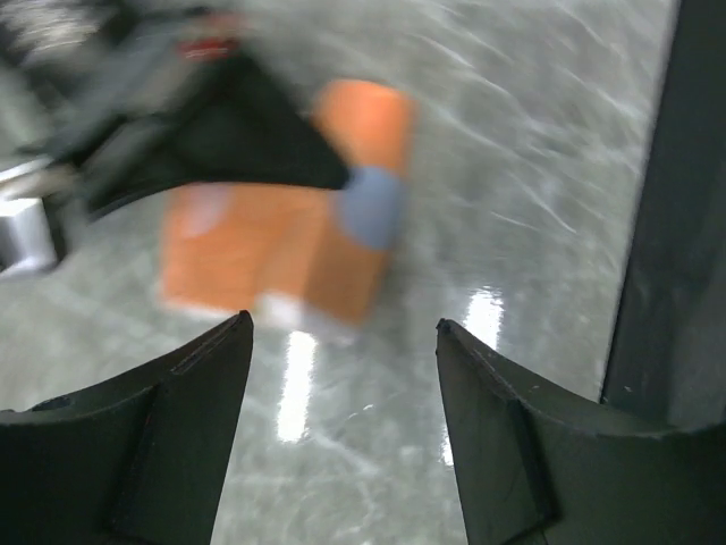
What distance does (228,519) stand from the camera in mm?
270

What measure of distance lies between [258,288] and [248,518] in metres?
0.142

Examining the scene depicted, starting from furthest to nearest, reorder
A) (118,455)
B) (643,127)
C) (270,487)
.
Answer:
(270,487) → (643,127) → (118,455)

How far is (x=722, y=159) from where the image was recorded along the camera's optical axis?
23.9cm

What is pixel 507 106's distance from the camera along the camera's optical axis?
248 millimetres

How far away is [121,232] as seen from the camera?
26.6cm

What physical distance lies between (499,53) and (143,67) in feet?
0.608

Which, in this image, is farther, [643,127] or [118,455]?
[643,127]

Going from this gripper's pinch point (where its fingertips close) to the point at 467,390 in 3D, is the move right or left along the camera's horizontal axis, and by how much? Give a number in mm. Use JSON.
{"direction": "right", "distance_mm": 32}

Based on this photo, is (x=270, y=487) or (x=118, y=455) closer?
(x=118, y=455)

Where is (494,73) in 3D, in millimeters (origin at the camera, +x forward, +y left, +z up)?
(247, -74, 113)

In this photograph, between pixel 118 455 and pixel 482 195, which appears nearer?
pixel 118 455

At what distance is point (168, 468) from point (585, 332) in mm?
233

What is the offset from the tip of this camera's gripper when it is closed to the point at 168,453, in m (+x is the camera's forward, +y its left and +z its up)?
(-0.061, 0.033, -0.018)

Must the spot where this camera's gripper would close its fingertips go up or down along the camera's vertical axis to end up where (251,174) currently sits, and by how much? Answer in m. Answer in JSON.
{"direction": "up", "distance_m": 0.063}

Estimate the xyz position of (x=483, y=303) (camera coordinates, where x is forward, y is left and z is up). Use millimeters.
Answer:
(254, -70, -16)

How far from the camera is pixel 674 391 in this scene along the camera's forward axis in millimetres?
247

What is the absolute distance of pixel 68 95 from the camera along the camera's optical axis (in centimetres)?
16.6

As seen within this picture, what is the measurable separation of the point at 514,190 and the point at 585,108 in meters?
0.059

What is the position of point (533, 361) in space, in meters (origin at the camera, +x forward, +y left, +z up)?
(0.254, -0.099, -0.049)

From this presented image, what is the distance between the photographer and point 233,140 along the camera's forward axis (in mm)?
188

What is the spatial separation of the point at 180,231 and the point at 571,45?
24.2 cm

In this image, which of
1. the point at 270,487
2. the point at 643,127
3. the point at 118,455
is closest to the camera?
the point at 118,455

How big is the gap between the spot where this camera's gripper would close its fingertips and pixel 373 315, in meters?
0.110

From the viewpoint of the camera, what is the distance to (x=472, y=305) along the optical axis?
0.254 metres

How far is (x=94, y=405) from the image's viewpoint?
0.073 metres

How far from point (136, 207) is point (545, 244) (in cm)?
24.0
